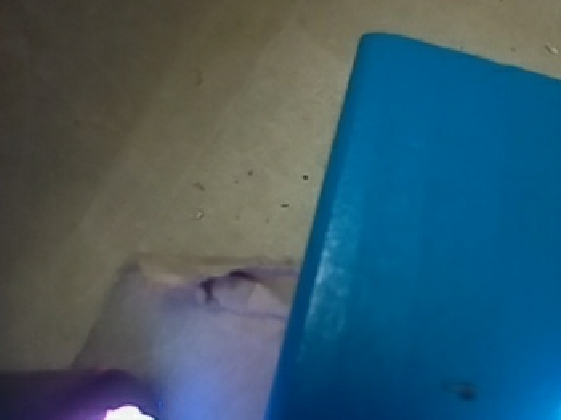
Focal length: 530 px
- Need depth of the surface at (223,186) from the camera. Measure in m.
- roughly 0.073 m
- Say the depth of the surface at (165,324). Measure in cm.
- roughly 7.0 cm
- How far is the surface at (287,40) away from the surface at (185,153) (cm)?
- roughly 2.2 cm
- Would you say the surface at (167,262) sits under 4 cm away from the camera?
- no
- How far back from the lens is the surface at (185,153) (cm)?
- roughly 7.4 cm
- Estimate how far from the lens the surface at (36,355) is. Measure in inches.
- roughly 2.7 in
